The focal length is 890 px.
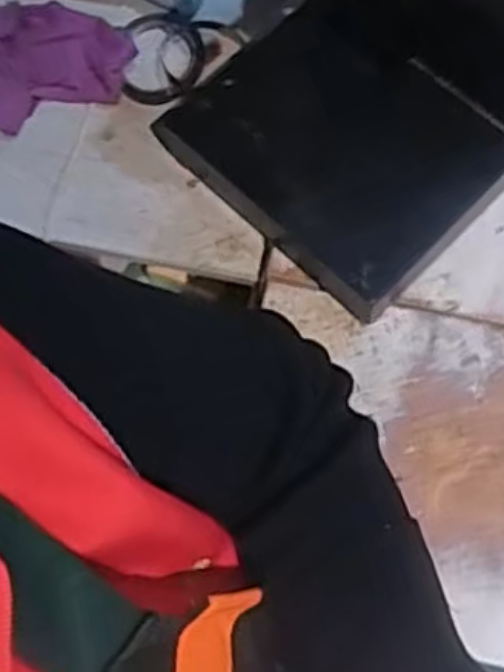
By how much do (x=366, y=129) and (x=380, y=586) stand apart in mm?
454

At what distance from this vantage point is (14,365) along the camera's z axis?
0.26 m

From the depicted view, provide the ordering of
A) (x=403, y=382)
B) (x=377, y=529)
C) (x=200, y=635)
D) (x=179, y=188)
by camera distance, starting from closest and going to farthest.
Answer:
(x=200, y=635) → (x=377, y=529) → (x=403, y=382) → (x=179, y=188)

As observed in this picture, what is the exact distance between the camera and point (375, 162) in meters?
0.74

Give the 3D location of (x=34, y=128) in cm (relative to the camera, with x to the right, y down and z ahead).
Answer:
(-20.7, -19.8, 84.4)

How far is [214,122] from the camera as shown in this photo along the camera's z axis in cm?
76.6

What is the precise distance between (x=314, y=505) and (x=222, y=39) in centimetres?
59.3

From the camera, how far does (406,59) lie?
76.7cm

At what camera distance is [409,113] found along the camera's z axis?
751 mm

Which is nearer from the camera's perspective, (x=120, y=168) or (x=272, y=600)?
(x=272, y=600)

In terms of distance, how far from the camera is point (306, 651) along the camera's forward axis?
40.2 centimetres

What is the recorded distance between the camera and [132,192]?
819 mm

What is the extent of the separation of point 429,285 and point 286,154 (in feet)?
0.55

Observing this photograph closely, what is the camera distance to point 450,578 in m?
0.69

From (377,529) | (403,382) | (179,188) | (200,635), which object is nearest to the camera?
(200,635)

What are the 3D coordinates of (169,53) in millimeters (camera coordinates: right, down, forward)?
(-81, -278, 856)

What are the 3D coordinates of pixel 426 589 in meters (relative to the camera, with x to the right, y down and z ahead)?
(0.077, 0.110, 0.394)

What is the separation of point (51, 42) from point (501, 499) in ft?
1.92

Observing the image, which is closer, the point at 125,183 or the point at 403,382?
the point at 403,382

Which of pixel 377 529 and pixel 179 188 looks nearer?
pixel 377 529

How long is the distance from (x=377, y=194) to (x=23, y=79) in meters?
0.37

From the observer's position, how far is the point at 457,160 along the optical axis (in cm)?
73.0

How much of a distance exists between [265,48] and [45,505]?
607 millimetres
